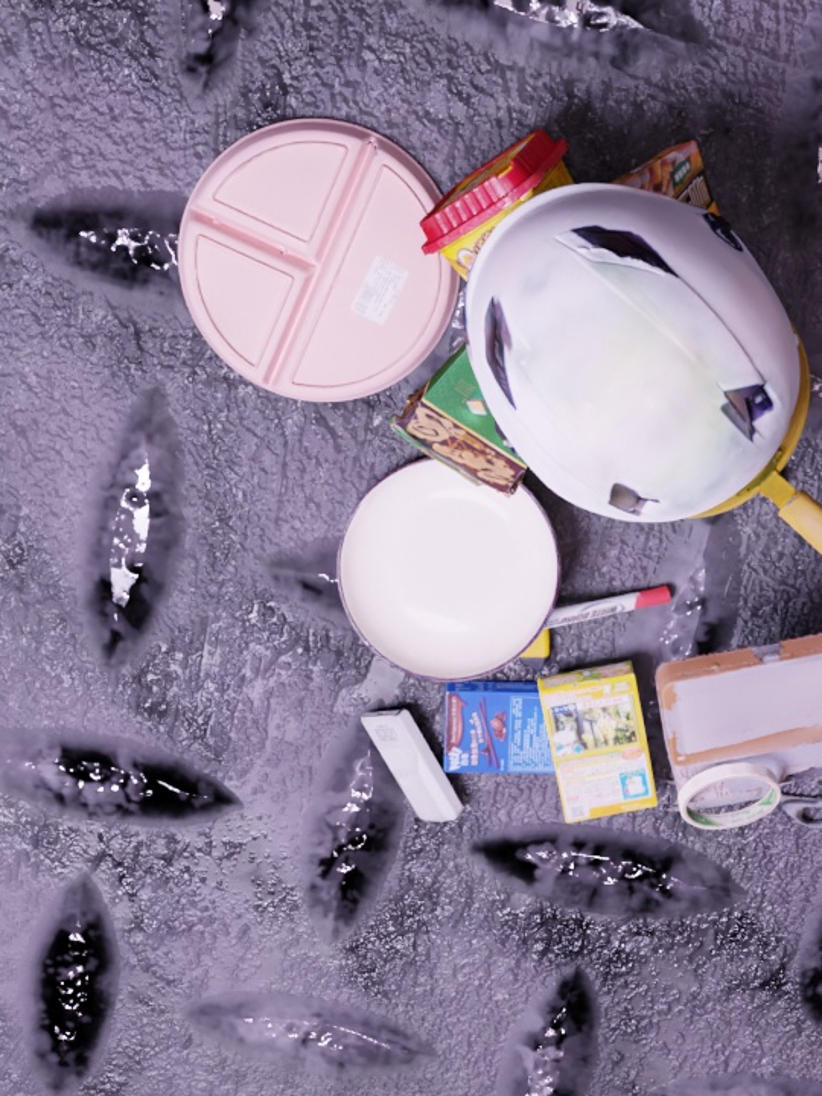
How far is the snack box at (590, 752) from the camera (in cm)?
126.2
